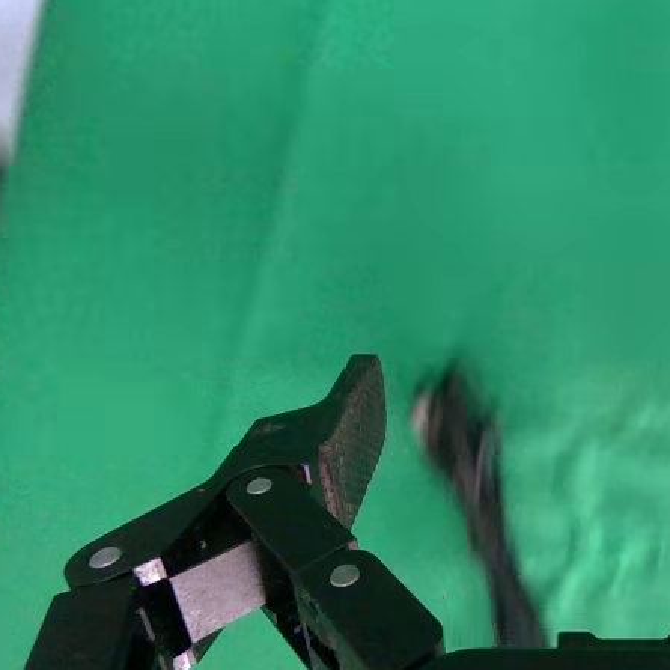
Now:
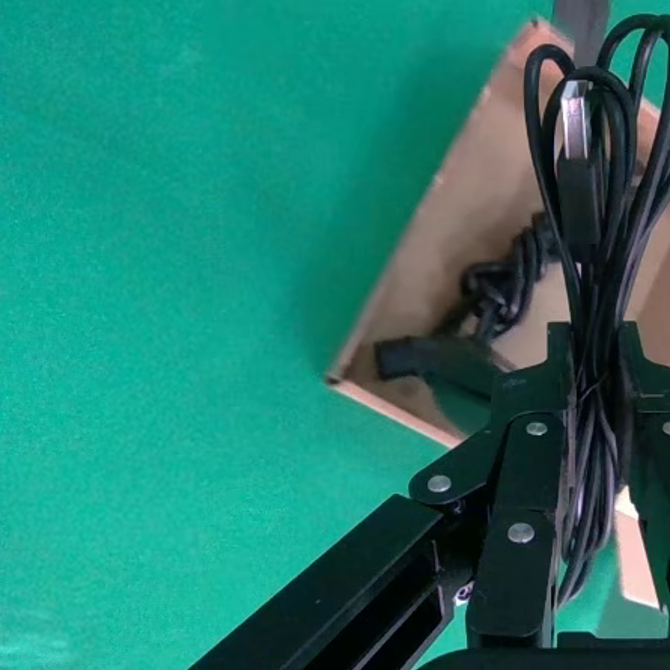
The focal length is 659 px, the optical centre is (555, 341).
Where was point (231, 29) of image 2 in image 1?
out of view
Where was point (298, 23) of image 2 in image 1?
out of view
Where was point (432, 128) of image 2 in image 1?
out of view
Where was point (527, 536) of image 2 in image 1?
on the gripper
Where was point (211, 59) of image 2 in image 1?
out of view
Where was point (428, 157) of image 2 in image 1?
out of view
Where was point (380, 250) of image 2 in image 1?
out of view
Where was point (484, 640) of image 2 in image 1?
on the gripper
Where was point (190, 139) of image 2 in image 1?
out of view
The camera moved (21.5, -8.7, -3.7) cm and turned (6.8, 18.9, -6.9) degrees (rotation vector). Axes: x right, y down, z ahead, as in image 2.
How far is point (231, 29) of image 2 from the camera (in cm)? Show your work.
Same point in image 1: out of view, so can't triangulate
Depth by eye ≈ 34.3 cm
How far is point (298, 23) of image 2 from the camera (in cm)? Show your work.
Same point in image 1: out of view, so can't triangulate
Depth by eye ≈ 35.8 cm
